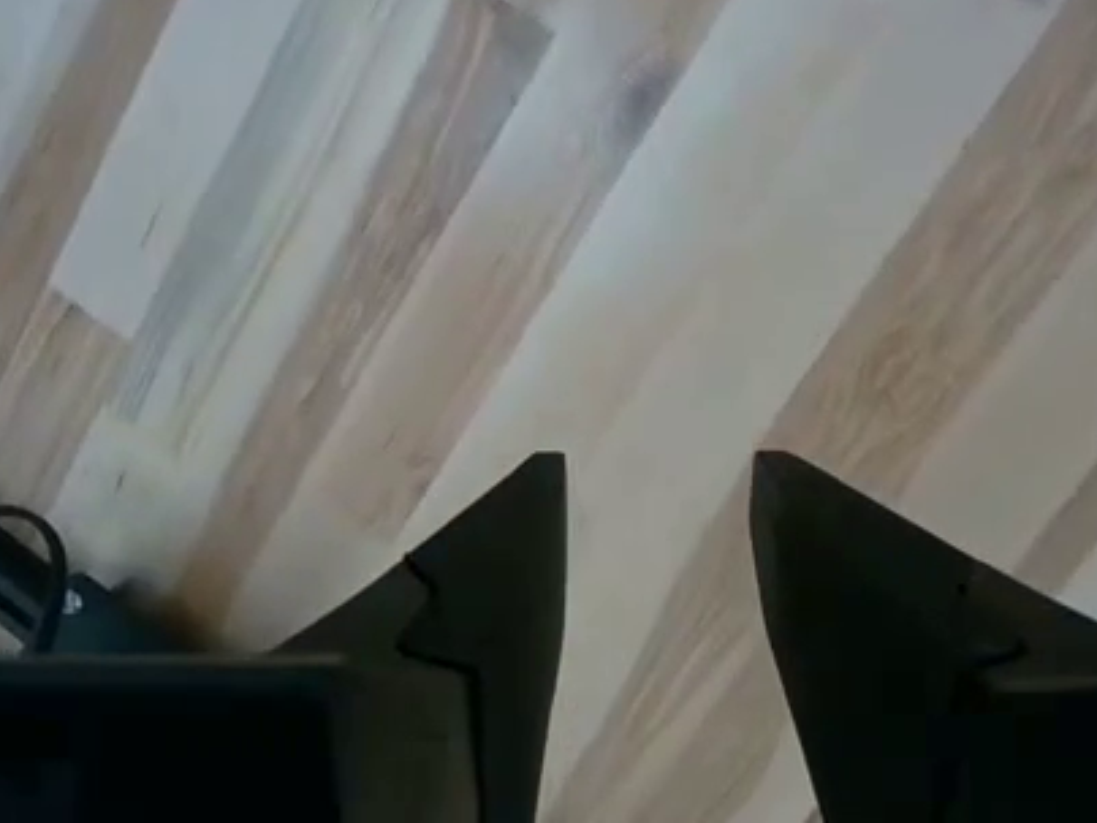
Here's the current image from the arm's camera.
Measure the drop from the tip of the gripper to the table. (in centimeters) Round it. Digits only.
19

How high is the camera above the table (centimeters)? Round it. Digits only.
30

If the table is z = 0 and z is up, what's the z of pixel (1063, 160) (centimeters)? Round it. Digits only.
0

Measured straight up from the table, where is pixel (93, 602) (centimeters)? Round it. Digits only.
2

